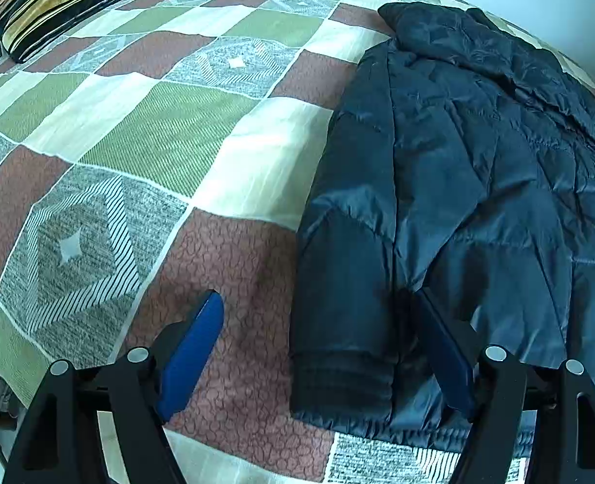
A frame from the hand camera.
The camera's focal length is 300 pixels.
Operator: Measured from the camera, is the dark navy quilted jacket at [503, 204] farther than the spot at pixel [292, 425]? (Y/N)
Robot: Y
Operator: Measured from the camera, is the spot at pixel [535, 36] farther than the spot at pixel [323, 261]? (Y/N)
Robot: Y
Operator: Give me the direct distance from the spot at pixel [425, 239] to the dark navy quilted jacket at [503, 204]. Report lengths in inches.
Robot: 2.4 in
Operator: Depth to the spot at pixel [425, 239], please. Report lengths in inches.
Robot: 4.6 in
